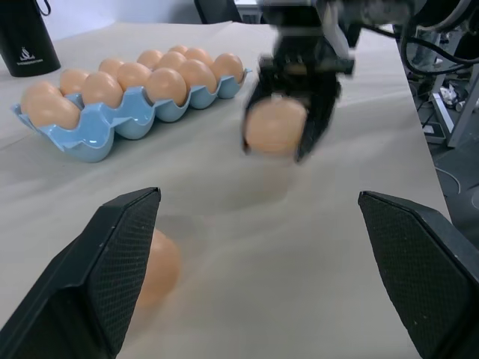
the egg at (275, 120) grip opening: 0.04 metres
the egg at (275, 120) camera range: 0.20 metres
